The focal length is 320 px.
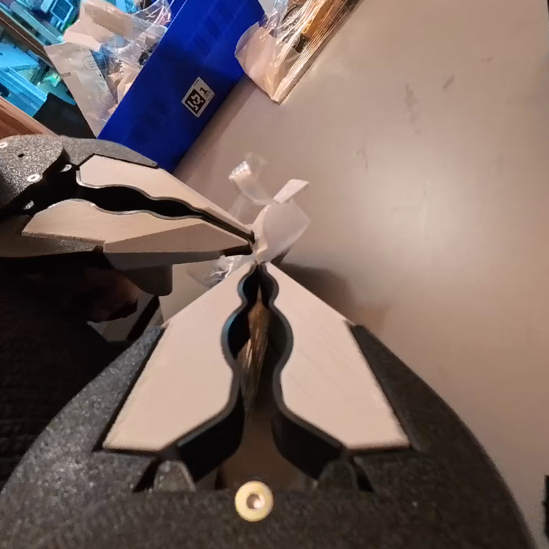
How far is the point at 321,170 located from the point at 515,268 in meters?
0.150

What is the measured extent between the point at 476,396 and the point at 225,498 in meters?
0.104

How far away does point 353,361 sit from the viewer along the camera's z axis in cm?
8.4

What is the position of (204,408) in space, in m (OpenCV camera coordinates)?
(-0.016, 0.030, 0.069)

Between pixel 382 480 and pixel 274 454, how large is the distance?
0.113m

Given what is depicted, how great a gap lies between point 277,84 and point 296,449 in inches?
14.64

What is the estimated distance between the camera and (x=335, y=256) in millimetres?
194

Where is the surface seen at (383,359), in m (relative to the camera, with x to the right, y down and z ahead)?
(0.029, 0.023, 0.085)

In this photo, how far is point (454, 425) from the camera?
0.068 meters

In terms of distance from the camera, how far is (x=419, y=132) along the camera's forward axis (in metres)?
0.197

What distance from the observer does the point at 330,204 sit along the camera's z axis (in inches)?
8.65

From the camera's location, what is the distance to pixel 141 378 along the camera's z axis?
0.076m

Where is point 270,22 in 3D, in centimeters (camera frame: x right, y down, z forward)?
(-0.7, -30.6, 42.0)

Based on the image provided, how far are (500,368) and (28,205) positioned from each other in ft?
0.698

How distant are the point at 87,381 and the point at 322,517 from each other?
0.176 meters

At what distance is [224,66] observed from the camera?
459 millimetres

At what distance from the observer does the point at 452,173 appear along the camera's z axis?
0.554ft

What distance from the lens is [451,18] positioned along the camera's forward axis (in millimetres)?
229
